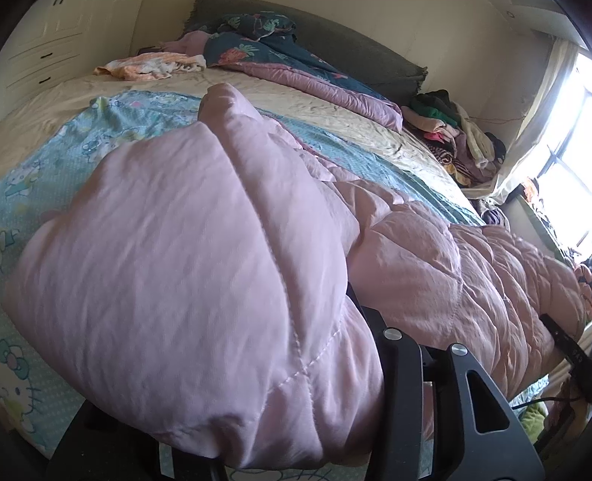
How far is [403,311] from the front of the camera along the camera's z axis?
108 mm

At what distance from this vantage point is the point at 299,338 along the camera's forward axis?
66 millimetres

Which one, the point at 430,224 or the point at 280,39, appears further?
the point at 280,39

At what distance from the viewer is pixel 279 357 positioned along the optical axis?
0.061 m

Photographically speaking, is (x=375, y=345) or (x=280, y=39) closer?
(x=375, y=345)

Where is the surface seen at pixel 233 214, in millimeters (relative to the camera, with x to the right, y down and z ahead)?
(-20, -8, 72)

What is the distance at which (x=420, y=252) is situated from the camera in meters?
0.141

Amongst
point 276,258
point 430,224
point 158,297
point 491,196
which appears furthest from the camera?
point 491,196

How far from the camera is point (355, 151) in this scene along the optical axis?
55.5 cm

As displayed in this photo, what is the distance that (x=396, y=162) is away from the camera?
0.673 m

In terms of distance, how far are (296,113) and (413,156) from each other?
1.905 ft

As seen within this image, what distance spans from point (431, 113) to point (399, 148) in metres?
0.995

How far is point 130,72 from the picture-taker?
48.3 cm

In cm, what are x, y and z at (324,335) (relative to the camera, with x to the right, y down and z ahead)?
(0.9, 3.0, 6.9)

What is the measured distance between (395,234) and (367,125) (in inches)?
38.41

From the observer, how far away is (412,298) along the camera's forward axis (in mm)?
113

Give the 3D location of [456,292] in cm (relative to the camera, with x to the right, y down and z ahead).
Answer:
(10.6, 3.5, 12.4)

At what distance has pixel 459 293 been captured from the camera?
12.4 centimetres

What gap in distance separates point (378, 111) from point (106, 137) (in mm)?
1263

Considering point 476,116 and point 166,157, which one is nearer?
point 166,157

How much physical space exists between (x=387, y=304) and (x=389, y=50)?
2.296 meters

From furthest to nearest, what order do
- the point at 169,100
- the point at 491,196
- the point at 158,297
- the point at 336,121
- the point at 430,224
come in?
the point at 491,196 → the point at 336,121 → the point at 169,100 → the point at 430,224 → the point at 158,297

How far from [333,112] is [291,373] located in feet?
3.358
